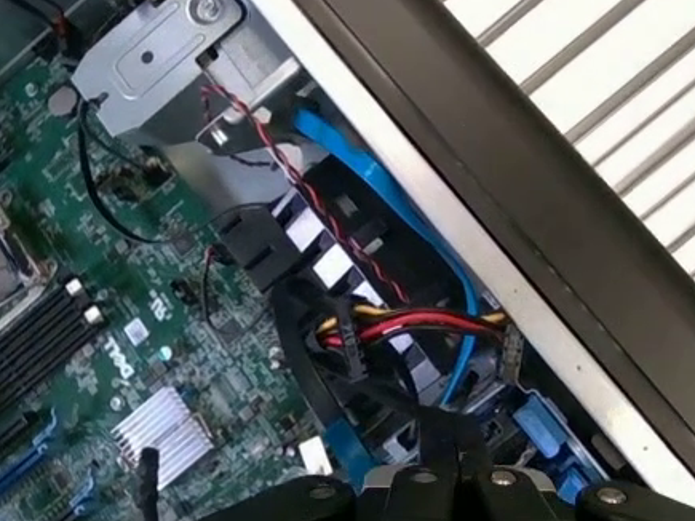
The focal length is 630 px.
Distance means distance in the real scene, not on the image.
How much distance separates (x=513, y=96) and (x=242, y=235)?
143 millimetres

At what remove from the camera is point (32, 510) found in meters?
0.385

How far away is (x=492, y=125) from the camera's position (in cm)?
18.8

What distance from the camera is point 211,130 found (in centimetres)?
22.4

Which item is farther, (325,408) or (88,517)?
(88,517)

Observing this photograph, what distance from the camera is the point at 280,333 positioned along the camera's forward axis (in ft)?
0.636

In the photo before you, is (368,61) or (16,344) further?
(16,344)

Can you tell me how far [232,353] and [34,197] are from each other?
0.548 ft

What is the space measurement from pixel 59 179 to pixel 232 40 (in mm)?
177

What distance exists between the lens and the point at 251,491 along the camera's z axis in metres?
0.354

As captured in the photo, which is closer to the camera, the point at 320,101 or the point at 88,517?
the point at 320,101

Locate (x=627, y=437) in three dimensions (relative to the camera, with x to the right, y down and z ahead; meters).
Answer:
(0.078, 0.049, 0.169)

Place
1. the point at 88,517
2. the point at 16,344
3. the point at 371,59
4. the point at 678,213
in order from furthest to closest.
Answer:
the point at 16,344 > the point at 88,517 > the point at 678,213 > the point at 371,59

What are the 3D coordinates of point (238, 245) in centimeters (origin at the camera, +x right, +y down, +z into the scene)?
(-4.8, -0.7, 28.8)

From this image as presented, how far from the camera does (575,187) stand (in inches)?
7.11

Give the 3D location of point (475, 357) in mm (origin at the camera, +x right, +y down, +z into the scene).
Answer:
(50, 38, 242)

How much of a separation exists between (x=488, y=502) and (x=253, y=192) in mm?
306

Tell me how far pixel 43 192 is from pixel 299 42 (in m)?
0.267

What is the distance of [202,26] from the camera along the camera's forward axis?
298mm

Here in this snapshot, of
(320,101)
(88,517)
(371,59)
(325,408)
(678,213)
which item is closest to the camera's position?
(325,408)

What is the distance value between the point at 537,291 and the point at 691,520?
9.8 cm

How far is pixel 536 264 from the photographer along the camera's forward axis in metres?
0.180

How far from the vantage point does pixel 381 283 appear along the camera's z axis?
0.840ft
